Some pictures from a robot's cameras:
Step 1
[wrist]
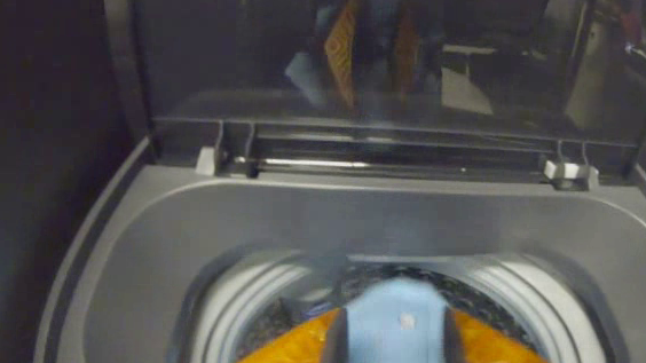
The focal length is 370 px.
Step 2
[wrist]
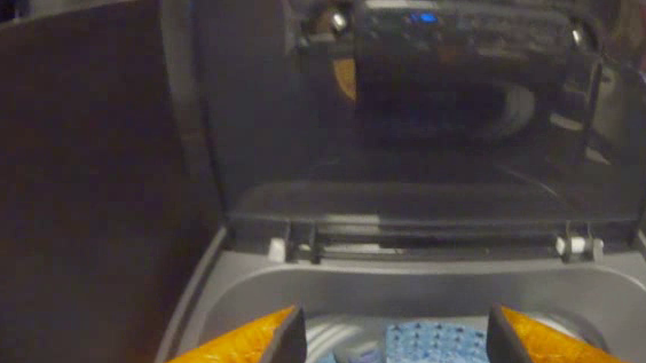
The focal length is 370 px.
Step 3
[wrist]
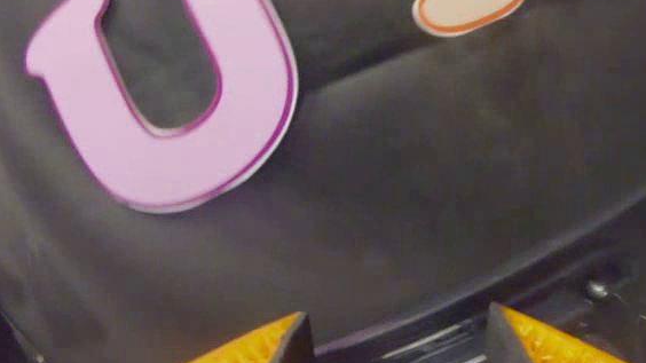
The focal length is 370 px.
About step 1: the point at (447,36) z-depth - 7.2in
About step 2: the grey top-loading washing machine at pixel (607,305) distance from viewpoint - 9.0in
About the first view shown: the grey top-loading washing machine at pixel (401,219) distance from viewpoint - 9.6in
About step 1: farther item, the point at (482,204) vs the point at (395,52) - the point at (482,204)
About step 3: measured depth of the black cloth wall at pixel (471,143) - 12.3in
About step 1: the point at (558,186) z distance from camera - 8.9in
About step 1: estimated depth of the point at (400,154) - 9.5in
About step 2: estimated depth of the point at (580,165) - 8.9in
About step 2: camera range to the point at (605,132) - 8.1in
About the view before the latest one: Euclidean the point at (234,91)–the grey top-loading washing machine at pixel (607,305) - 13.7in
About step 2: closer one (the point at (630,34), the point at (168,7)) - the point at (630,34)
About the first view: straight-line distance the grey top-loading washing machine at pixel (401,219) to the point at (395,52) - 4.8in
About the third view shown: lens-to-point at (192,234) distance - 13.8in
